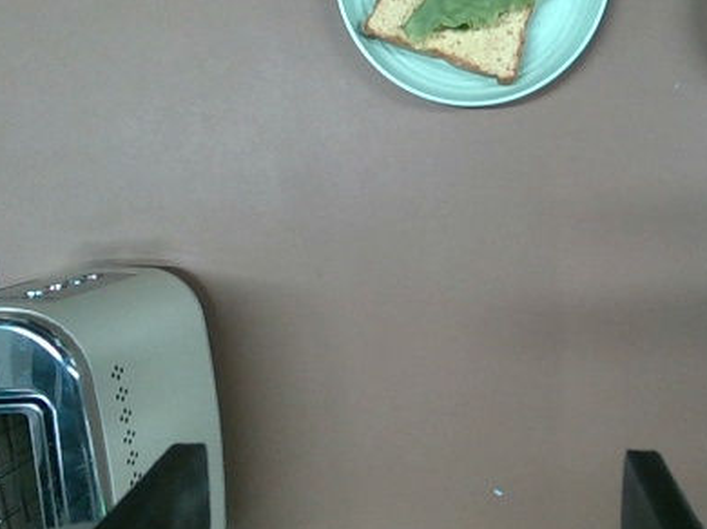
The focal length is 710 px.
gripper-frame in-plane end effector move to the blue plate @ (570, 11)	89mm to the right, then 185mm up
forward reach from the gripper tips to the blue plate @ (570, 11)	365mm
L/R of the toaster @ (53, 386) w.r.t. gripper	Left
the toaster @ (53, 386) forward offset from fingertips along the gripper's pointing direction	214mm
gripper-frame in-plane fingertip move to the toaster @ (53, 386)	213mm to the left, then 46mm down
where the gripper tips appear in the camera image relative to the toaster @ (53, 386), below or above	Below
